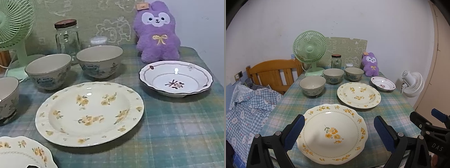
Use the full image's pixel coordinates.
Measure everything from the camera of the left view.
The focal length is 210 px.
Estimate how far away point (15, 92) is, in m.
0.390
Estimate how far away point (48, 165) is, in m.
0.280
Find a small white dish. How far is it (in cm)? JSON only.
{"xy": [176, 78], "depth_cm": 53.5}
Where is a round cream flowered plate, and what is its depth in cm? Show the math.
Position in the image: (89, 113)
Edge pixels: (35, 126), (143, 102)
Size in the image = √((143 − 35)² + (126 − 102)²) = 111 px
Actual size ≈ 20.6 cm
Distance = focal length × actual size ÷ size in the image = 210 × 20.6 ÷ 111 = 39.0 cm
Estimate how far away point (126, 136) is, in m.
0.372
